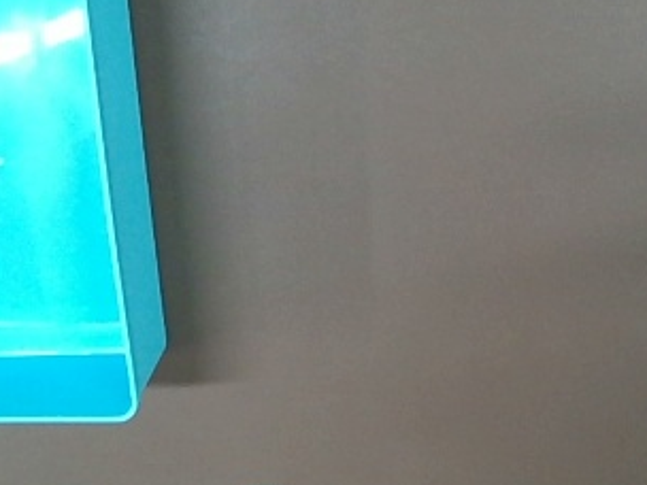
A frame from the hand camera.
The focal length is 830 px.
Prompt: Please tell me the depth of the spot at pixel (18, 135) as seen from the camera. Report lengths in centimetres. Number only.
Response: 61.3

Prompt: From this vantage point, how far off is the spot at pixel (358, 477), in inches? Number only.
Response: 25.4

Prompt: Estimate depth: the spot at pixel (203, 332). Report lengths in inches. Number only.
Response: 24.9

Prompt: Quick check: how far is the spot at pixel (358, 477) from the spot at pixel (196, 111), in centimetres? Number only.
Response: 30.7

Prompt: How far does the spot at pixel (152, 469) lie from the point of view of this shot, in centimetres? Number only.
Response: 66.4

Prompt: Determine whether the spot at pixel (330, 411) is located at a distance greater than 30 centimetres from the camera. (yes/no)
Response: yes

